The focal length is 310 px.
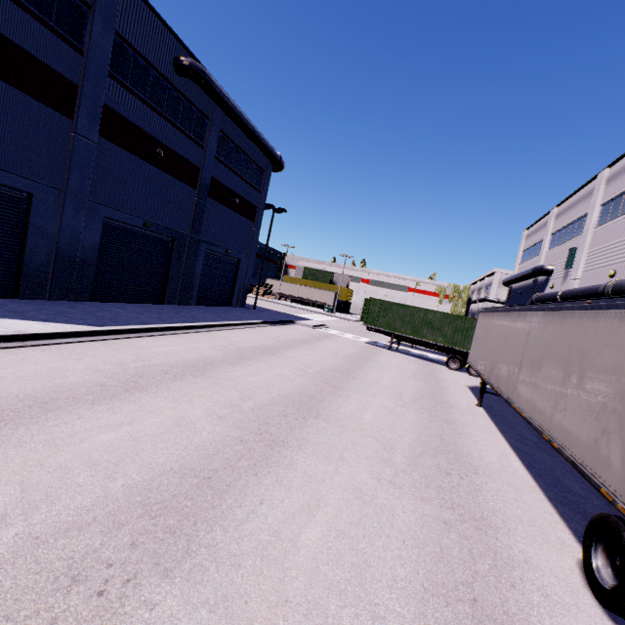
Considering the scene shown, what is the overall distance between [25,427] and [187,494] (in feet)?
10.1

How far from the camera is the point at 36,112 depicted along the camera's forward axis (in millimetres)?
12320

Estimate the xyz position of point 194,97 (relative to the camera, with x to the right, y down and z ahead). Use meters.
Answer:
(-7.27, -13.31, 19.31)

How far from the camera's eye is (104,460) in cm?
468

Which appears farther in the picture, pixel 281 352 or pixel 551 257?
pixel 551 257

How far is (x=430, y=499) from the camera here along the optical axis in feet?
17.9

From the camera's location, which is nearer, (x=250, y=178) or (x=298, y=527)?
(x=298, y=527)

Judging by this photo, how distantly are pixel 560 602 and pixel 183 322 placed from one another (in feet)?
50.5

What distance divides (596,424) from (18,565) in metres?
7.39

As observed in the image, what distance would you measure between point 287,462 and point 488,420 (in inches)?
337

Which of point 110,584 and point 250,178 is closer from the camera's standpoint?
point 110,584

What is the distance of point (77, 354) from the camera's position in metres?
8.80

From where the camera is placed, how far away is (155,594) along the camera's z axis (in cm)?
297

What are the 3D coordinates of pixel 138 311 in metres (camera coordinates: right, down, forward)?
(-9.00, -0.08, 16.14)

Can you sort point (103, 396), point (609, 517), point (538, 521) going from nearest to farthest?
point (609, 517) < point (538, 521) < point (103, 396)

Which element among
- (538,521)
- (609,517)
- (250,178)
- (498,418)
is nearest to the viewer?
(609,517)

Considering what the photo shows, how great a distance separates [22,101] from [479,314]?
21145 mm

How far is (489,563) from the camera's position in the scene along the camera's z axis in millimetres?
4262

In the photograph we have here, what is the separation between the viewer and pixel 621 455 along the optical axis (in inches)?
163

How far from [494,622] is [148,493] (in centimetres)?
438

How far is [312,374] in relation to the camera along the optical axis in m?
12.1

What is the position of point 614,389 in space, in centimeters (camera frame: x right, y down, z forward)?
(441, 112, 455)

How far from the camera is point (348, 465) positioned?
602 cm
